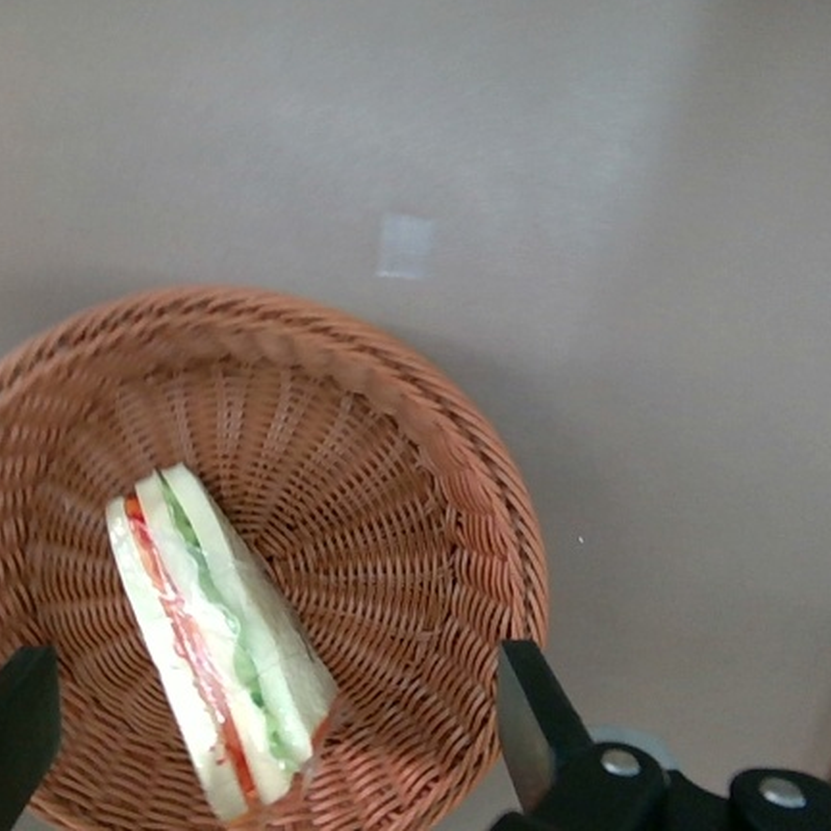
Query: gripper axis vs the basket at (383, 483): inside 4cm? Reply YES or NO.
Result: NO.
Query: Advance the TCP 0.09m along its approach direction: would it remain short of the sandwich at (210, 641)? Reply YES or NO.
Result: YES.
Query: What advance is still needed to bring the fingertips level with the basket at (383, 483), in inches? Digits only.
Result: 8.1
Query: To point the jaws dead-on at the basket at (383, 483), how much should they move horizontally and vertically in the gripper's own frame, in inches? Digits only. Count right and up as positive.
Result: (1.6, -1.3)
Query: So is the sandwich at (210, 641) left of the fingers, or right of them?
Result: left
